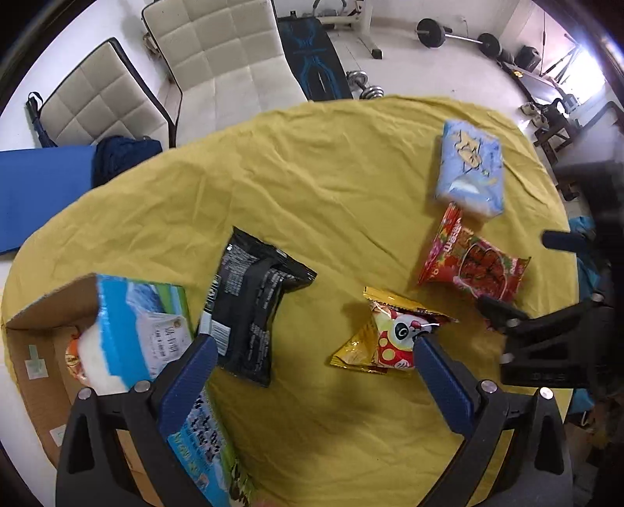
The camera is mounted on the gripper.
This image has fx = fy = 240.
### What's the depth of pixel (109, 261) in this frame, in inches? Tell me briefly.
The distance between the lens and pixel (109, 261) is 7.8 in.

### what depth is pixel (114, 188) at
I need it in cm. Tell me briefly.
Pixel (114, 188) is at a depth of 20.6 cm.

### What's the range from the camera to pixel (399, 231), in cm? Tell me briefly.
The range from the camera to pixel (399, 231) is 20.2 cm.

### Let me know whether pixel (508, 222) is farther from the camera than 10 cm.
Yes.

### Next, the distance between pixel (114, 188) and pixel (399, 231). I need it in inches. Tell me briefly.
The estimated distance from pixel (399, 231) to pixel (114, 188) is 12.8 in.

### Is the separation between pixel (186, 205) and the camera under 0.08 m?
No.

